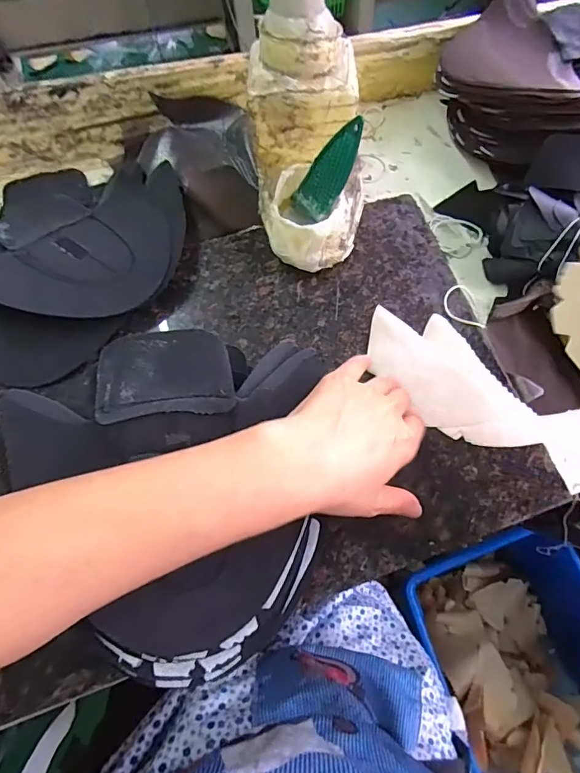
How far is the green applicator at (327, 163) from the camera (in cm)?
40.9
